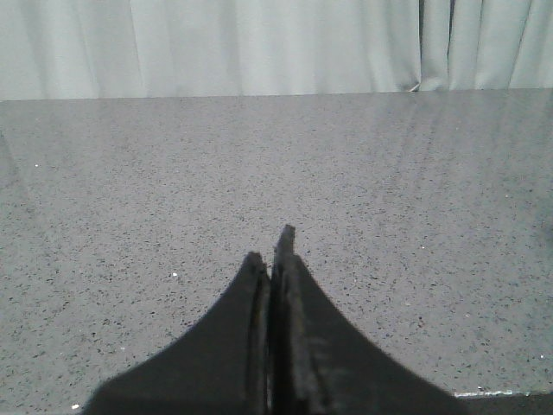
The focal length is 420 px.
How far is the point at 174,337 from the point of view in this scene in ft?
1.00

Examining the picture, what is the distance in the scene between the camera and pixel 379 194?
47.9 centimetres

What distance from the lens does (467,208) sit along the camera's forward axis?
17.78 inches

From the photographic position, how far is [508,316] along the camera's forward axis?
1.050ft

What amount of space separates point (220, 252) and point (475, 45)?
0.66m

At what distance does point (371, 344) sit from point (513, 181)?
50.3cm

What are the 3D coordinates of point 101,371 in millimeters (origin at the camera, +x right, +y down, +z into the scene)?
(-116, 121, 283)

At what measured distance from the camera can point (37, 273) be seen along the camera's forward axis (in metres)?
0.37

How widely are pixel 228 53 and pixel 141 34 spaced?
15.4 cm

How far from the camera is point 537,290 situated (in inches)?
13.51

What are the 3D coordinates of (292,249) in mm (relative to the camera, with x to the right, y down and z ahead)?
(4, 18, 123)

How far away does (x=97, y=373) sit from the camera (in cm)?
28.2

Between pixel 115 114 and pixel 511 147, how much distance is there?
619mm

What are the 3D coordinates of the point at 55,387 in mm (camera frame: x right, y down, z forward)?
(-142, 127, 273)

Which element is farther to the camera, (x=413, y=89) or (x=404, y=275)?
(x=413, y=89)

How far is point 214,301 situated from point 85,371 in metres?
0.10

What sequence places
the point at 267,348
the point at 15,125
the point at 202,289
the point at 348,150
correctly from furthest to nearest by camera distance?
the point at 15,125 → the point at 348,150 → the point at 202,289 → the point at 267,348

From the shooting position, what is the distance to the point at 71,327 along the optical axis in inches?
12.46

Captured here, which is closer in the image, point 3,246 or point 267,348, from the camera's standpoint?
point 267,348

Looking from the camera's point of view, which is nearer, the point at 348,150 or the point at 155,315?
the point at 155,315

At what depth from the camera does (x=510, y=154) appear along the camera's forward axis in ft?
1.87

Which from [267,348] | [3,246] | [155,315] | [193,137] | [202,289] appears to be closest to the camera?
[267,348]

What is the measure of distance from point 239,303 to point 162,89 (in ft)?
2.54
